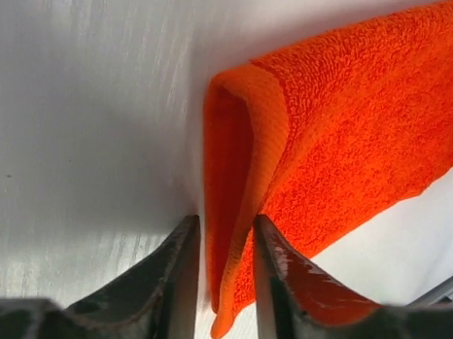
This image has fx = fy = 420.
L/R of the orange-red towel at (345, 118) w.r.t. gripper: right
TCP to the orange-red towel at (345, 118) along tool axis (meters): 0.032
